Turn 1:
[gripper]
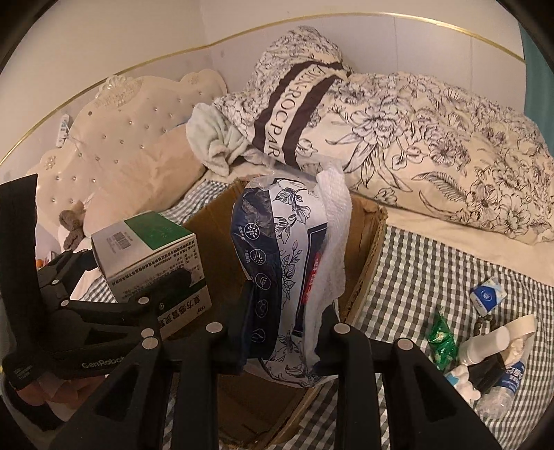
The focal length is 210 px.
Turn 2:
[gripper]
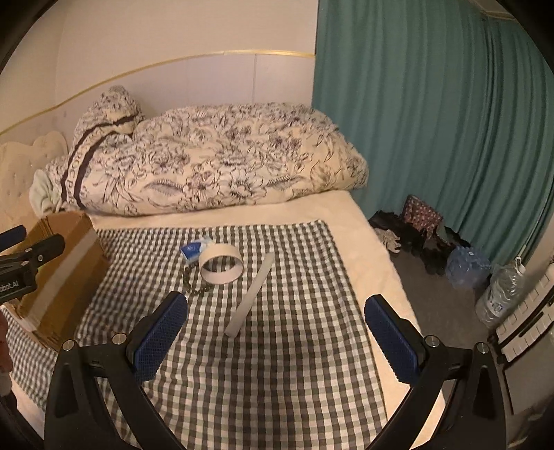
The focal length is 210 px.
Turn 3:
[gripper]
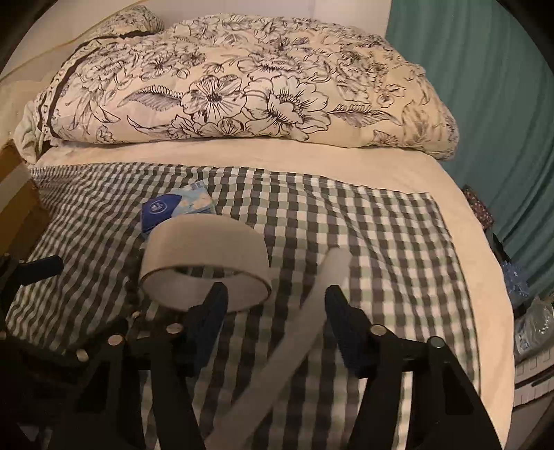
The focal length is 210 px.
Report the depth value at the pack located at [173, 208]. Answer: About 0.181 m from the camera.
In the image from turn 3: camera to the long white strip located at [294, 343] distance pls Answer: 0.131 m from the camera.
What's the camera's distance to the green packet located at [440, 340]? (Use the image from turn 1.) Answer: The camera is 0.197 m from the green packet located at [440, 340].
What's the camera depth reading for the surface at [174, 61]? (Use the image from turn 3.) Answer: Estimated at 0.251 m.
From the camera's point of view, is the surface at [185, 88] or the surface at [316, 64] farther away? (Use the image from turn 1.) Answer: The surface at [185, 88] is deeper.
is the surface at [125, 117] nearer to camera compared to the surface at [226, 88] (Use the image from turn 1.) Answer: yes
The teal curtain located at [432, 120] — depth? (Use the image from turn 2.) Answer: Its depth is about 1.095 m.
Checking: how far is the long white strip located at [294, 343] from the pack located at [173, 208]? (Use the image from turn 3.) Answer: The distance is about 0.154 m.
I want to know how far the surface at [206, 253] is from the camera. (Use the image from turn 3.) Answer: It's about 0.093 m away.
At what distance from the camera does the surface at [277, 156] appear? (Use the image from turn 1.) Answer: I'd estimate 0.499 m.
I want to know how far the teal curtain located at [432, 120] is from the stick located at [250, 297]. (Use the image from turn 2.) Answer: Approximately 1.680 m.
